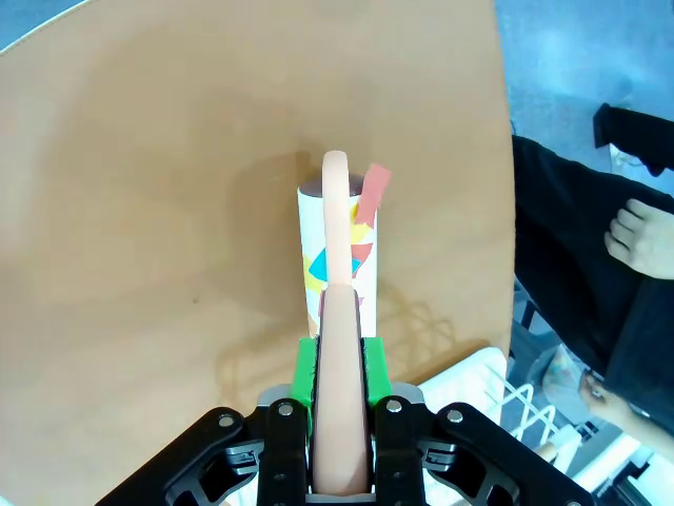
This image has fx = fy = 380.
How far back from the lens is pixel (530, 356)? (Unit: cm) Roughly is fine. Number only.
129
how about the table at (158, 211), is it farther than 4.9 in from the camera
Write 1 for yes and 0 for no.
1
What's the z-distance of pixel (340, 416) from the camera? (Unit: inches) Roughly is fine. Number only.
4
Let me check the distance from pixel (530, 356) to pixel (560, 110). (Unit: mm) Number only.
992
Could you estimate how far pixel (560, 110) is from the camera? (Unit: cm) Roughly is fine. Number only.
128
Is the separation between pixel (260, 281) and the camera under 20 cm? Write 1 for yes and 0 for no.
0
